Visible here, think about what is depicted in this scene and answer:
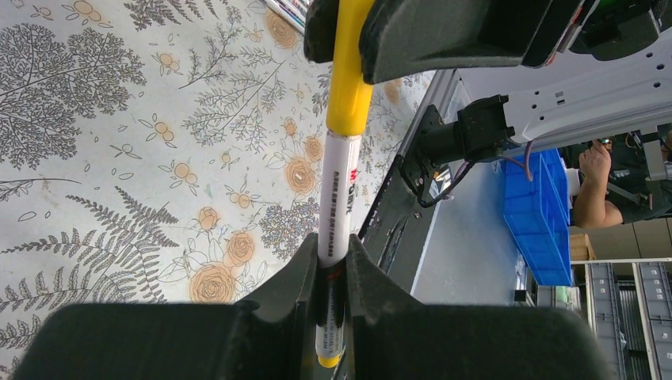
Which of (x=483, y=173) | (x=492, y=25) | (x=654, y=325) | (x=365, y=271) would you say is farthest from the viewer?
(x=654, y=325)

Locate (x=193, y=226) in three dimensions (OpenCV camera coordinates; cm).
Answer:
(-11.6, 2.7, 27.4)

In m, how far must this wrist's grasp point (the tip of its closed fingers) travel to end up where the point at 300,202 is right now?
0.22

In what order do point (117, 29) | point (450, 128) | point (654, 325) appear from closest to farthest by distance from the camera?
1. point (117, 29)
2. point (450, 128)
3. point (654, 325)

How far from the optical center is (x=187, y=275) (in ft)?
0.86

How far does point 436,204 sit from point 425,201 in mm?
52

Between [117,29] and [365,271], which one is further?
[117,29]

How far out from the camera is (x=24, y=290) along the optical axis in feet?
0.64

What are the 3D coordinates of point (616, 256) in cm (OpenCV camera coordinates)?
(341.6, 77.7, 412.3)

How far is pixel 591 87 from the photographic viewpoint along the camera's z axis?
1.301 feet

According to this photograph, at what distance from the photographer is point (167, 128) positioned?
273mm

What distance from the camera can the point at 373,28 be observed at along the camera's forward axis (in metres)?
0.07

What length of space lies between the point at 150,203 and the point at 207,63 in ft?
0.46

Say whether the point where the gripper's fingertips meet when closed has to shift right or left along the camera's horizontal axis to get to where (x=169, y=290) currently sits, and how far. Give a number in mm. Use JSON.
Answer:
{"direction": "left", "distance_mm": 122}

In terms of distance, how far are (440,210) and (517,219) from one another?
335 millimetres

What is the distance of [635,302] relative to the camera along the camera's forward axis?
3433 millimetres

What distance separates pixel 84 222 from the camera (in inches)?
8.70

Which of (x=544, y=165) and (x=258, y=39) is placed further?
(x=544, y=165)

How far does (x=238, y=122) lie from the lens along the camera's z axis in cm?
32.4

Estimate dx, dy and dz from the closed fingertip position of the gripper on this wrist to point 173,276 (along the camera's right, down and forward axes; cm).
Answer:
(-12.1, 4.4, 10.7)

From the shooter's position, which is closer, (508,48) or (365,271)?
(365,271)

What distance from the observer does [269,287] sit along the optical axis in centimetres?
8.5

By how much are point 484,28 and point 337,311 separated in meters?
0.11

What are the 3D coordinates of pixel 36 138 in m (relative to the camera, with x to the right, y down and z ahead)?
(-0.189, -0.034, 0.211)

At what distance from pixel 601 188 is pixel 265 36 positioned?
132.4cm

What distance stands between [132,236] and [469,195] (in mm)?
624

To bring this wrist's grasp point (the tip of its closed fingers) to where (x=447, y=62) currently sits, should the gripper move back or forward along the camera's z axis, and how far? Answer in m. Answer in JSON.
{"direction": "back", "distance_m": 0.048}
